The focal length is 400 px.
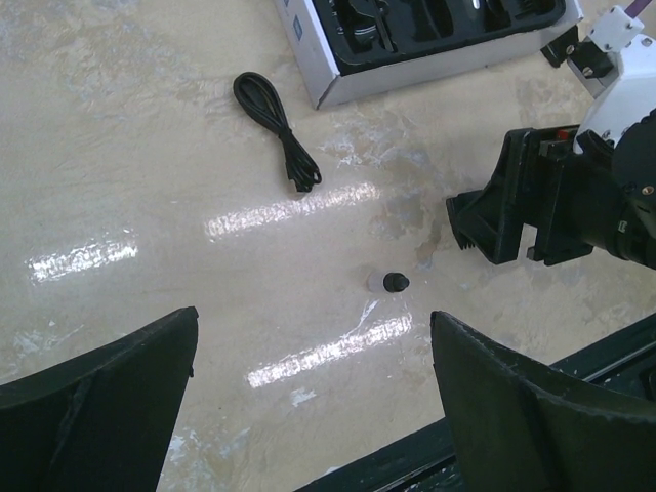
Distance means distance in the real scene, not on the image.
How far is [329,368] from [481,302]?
16.4 centimetres

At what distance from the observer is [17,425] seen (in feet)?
0.207

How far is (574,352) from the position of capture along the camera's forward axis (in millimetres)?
422

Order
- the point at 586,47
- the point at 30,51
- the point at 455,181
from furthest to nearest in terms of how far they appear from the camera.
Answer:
the point at 455,181
the point at 30,51
the point at 586,47

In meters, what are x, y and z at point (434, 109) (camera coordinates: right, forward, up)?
(0.098, 0.393, 0.138)

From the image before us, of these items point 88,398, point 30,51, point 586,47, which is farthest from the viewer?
point 30,51

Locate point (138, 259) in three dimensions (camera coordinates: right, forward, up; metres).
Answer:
(-0.149, 0.302, -0.008)

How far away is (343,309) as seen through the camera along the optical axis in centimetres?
34.8

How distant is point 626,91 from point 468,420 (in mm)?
236

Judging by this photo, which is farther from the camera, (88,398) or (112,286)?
(112,286)

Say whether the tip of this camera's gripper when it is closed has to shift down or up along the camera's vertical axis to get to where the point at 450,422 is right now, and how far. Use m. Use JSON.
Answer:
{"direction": "down", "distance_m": 0.029}

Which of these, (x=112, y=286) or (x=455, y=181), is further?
(x=455, y=181)

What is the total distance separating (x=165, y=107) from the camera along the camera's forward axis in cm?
31.6

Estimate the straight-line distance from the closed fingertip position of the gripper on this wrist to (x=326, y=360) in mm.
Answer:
204

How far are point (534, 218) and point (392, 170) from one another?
13.4cm

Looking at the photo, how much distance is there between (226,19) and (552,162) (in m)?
0.284

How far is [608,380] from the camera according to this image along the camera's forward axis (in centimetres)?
43.1

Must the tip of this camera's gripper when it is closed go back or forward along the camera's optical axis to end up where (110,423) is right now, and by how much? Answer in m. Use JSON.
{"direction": "back", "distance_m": 0.059}

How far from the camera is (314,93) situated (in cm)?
34.4

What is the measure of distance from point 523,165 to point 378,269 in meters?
0.147

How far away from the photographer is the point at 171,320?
127mm

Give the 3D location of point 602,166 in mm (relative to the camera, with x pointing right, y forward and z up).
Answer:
(174, 257, 54)

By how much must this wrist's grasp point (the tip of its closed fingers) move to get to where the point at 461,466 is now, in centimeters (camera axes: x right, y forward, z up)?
(4.4, -3.6, -3.7)

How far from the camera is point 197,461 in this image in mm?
303

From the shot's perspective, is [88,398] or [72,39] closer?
[88,398]

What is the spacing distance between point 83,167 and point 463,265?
0.336 meters

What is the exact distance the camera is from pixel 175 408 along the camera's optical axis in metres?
0.126
